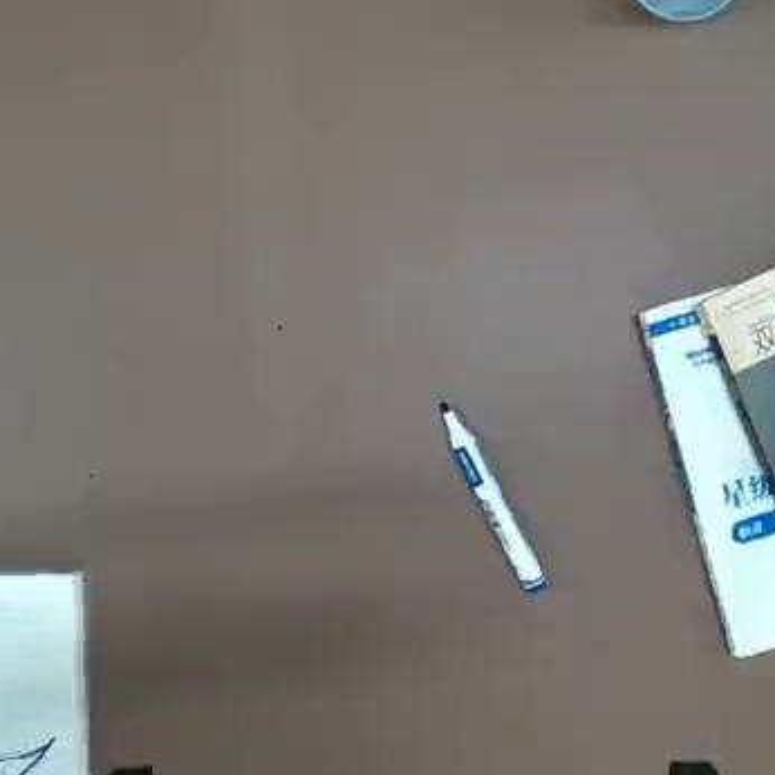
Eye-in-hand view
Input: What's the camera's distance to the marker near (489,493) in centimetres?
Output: 55.9 centimeters
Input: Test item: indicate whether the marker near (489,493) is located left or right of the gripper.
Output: right
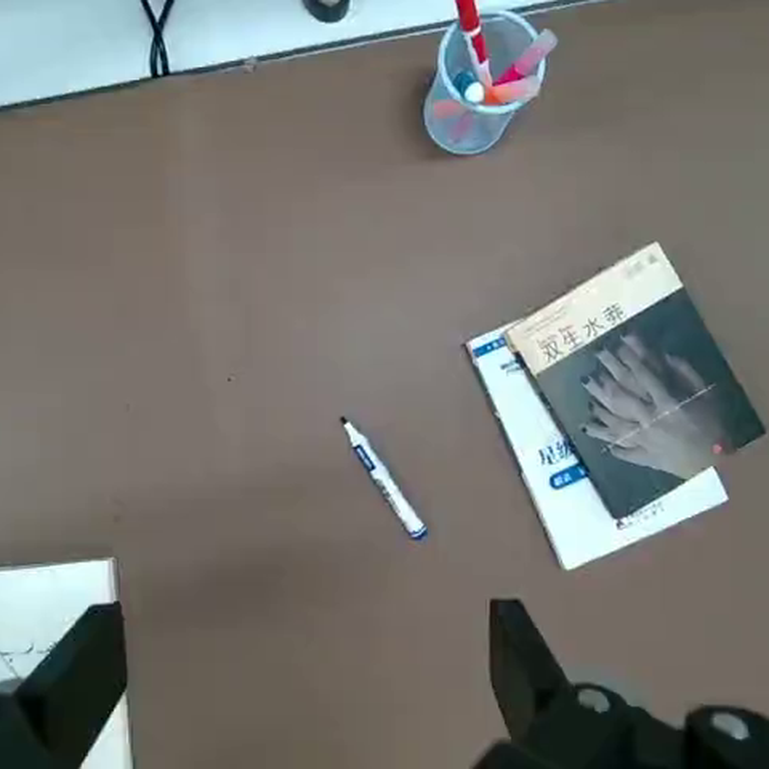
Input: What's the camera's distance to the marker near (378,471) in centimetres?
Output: 58.9 centimeters
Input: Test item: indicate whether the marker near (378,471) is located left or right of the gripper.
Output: right
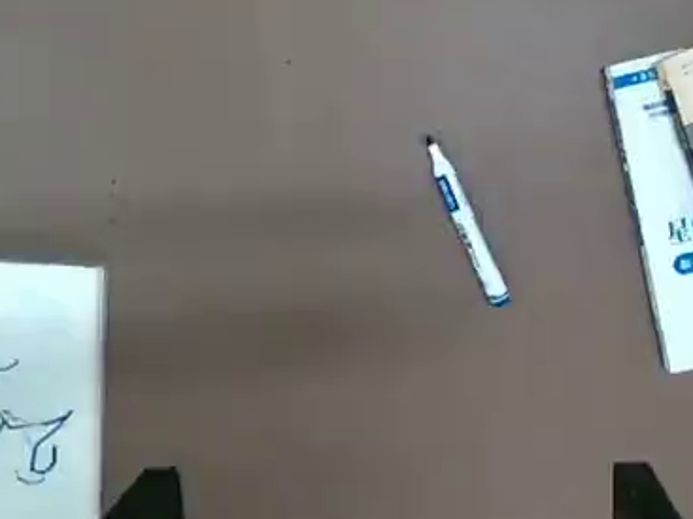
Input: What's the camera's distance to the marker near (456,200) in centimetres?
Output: 53.6 centimeters
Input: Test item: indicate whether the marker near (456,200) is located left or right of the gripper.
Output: right
